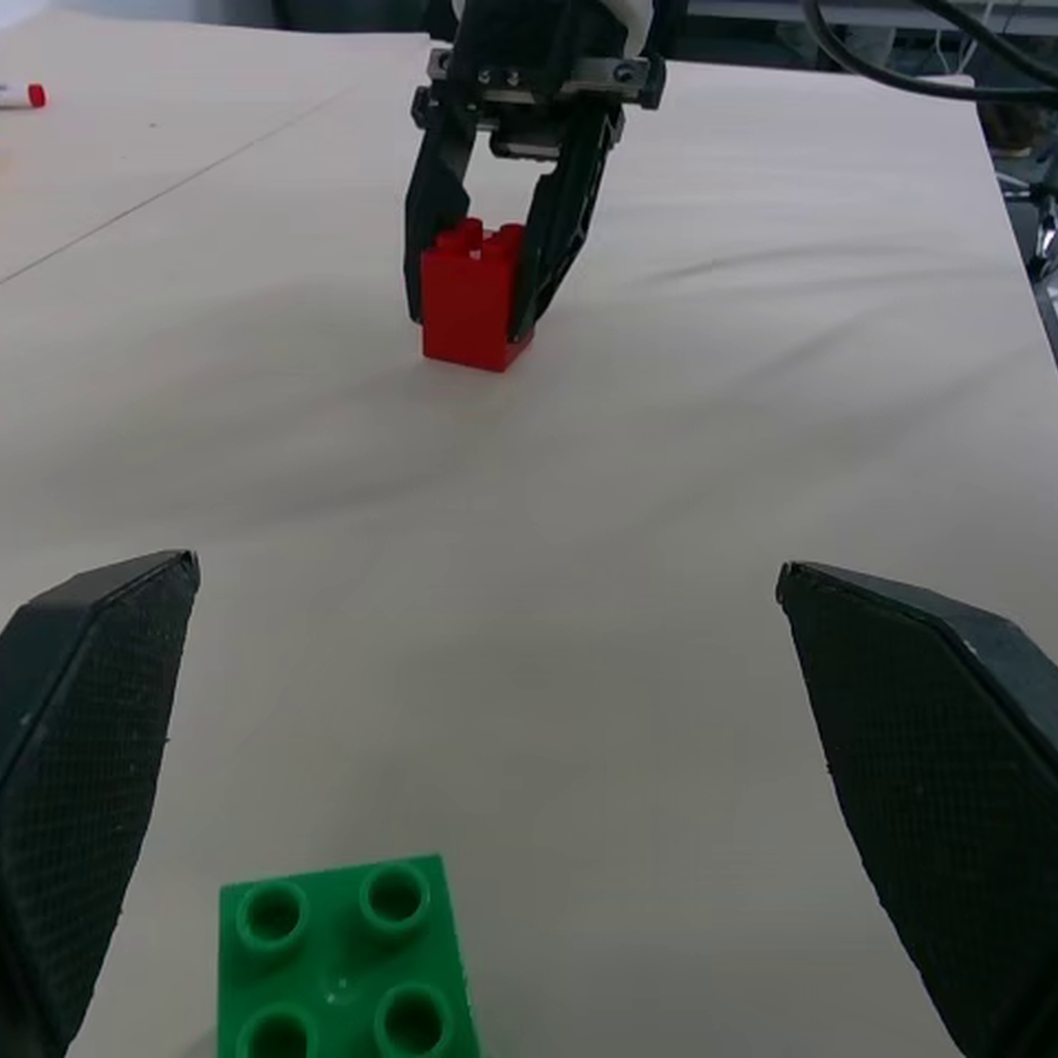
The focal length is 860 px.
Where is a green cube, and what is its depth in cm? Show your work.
Pixel: (338, 959)
Edge pixels: (219, 956), (459, 956)
Apparent size = 459 - 219 = 240 px
Physical size ≈ 3.1 cm
Distance from the camera = focal length * physical size / apparent size = 860 * 3.1 / 240 = 11.1 cm
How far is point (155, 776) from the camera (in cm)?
8.5
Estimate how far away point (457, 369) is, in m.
0.30
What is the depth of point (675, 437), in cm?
26.6
